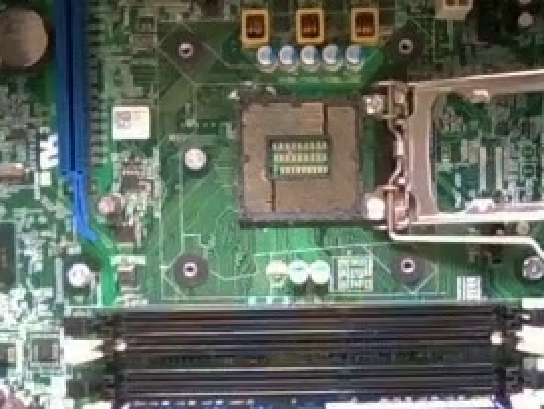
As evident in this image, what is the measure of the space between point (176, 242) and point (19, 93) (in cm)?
7.5

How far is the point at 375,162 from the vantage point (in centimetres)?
27.5

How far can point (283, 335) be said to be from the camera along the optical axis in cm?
27.0

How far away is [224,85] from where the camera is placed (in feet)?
0.911

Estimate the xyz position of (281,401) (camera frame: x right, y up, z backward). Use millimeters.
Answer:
(3, -66, -261)

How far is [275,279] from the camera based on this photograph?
0.275 metres

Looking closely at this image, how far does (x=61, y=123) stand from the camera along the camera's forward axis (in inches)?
10.65

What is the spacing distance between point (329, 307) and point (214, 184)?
0.058 metres

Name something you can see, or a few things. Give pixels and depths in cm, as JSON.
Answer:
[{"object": "open processor socket", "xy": [307, 158], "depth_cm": 27.6}, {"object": "ram", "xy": [307, 407], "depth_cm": 25.4}]

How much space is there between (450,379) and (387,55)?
11.3 centimetres

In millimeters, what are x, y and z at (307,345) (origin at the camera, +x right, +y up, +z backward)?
(12, -48, -269)

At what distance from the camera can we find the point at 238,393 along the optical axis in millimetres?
269

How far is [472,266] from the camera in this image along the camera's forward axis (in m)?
0.275

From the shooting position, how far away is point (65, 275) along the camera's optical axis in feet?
0.907

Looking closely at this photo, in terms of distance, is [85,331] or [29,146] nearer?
[85,331]
